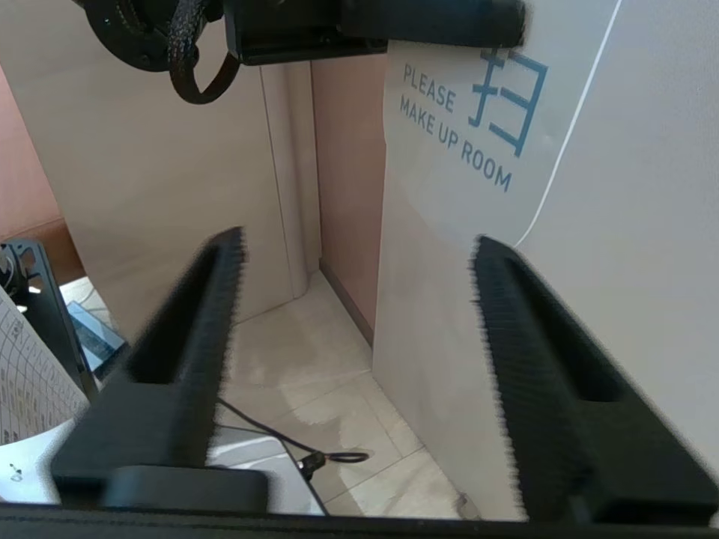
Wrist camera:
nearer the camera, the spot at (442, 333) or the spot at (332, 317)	the spot at (442, 333)
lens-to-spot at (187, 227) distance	33 in
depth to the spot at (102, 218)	29 in
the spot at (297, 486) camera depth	27 in
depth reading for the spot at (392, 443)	35 in
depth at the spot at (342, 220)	36 in
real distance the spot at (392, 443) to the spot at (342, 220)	17 in
